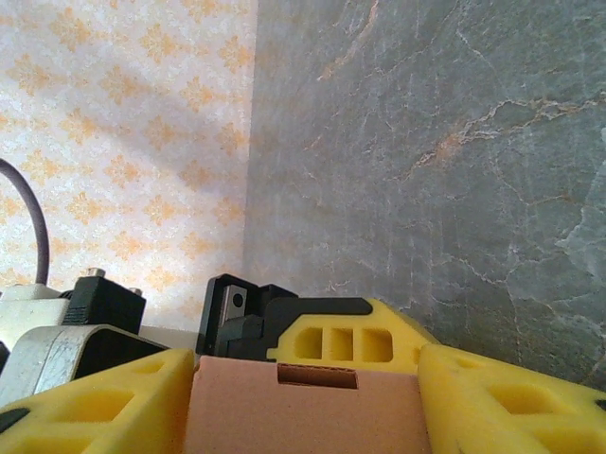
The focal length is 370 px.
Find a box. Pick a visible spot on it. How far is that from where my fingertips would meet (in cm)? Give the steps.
Where the fingertips would meet: pixel (308, 363), depth ≈ 9.3 cm
Box: pixel (259, 407), depth ≈ 7.8 cm
Ahead = object depth − fingertip depth = 7.8 − 9.3 = -1.5 cm
Right of the fingertips ≈ -1.0 cm
Down from the fingertips ≈ 0.4 cm
Total distance = √(ahead² + right² + down²) = √((-1.5)² + (-1.0)² + 0.4²) = 1.8 cm
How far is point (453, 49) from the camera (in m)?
0.148
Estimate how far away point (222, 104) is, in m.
0.656
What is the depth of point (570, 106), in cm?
10.2
